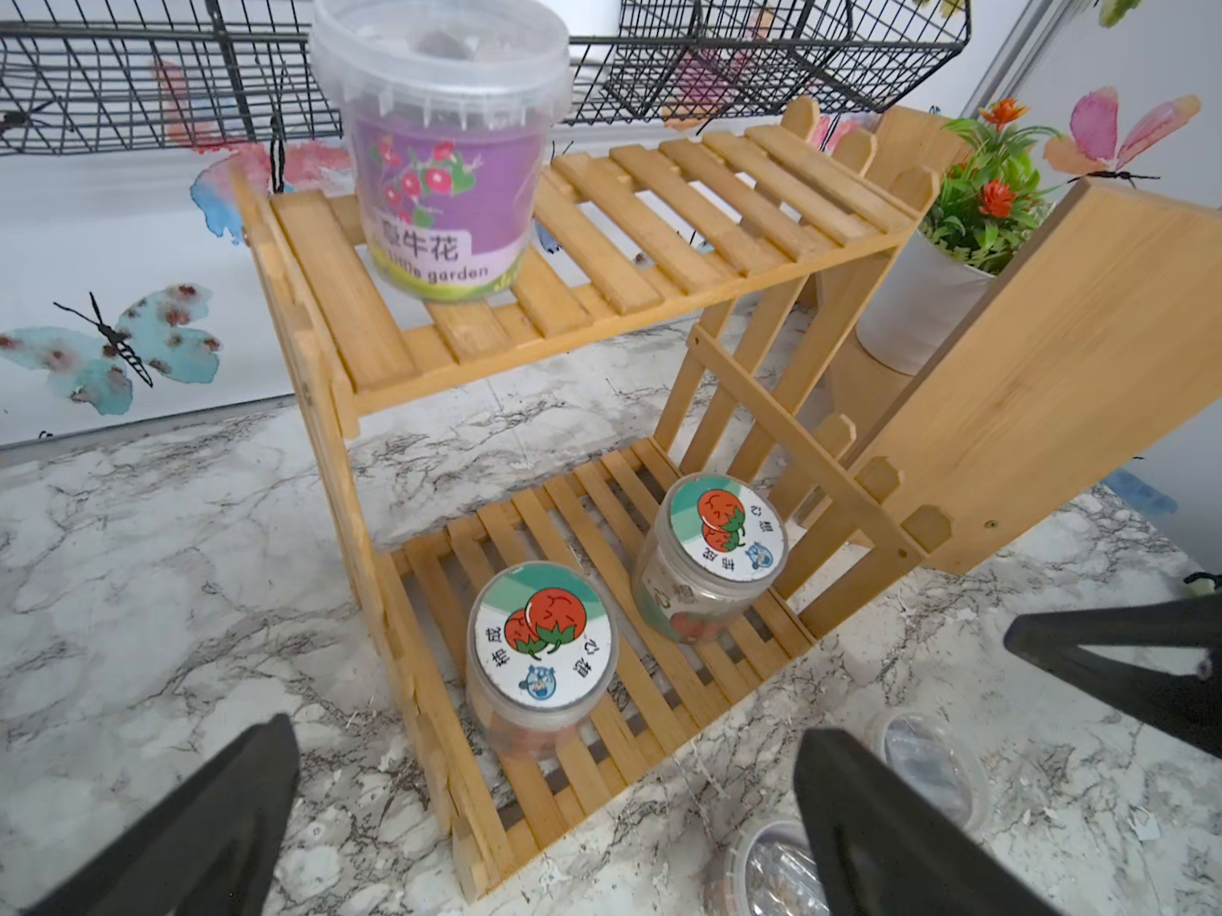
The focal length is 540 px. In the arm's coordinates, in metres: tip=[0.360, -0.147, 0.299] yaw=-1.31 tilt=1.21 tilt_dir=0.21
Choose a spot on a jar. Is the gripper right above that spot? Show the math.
Jar: pixel (716, 545)
Where the gripper would land: (482, 897)
Gap right in the picture: about 0.133 m
Gap up in the picture: about 0.159 m
Picture right, in the arm's axes = (cos(yaw), sin(yaw)) = (cos(-1.31), sin(-1.31)) = (0.258, -0.966)
Picture up, in the arm's axes = (-sin(yaw), cos(yaw)) = (0.966, 0.258)
Move = gap right * picture right + gap up * picture up = 0.133 * (0.258, -0.966) + 0.159 * (0.966, 0.258) = (0.188, -0.087) m
New position = tip + move = (0.360, -0.147) + (0.188, -0.087) = (0.548, -0.234) m
Distance to move = sqrt(0.188^2 + (-0.087)^2) = 0.207 m
Lined up (within 0.02 m)? 0.207 >= 0.02, so no
